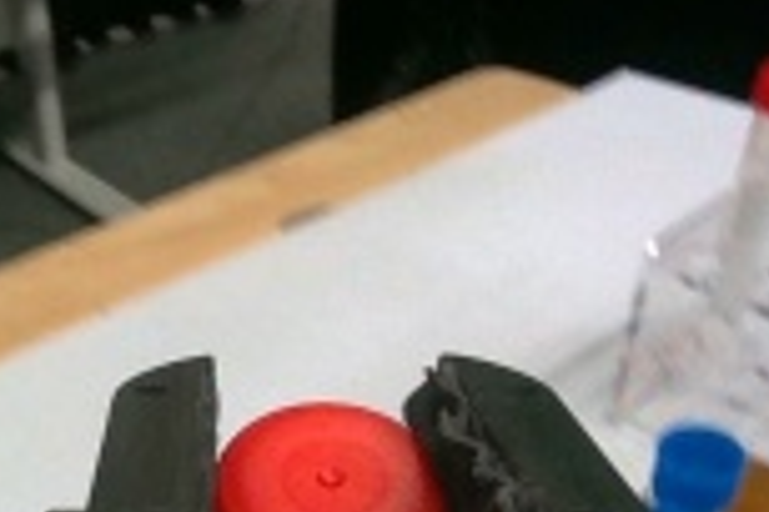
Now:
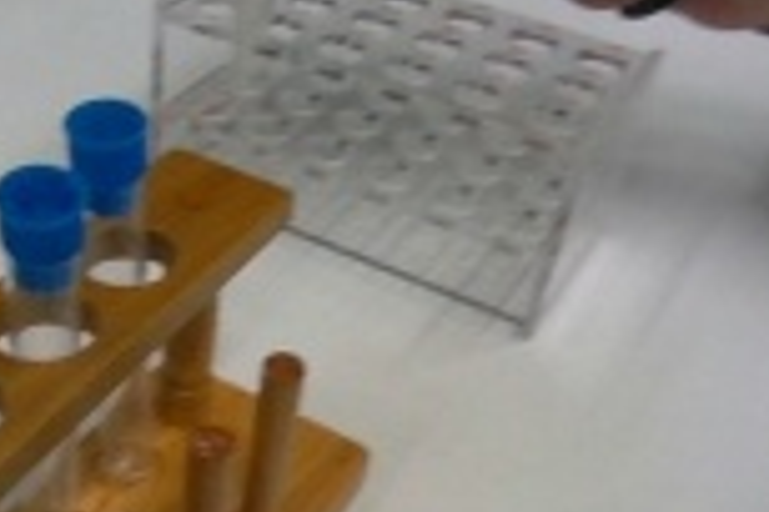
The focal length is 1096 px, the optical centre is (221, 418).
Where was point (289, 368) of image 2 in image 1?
out of view
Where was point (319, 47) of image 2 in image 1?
out of view
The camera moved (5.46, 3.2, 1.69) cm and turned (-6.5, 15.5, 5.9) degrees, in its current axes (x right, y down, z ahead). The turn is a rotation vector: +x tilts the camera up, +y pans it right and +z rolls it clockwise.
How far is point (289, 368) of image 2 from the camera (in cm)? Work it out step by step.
Match in image 1: out of view, so can't triangulate
Depth ≈ 23.8 cm
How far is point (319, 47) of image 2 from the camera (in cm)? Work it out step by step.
Match in image 1: out of view, so can't triangulate
Depth ≈ 35.9 cm
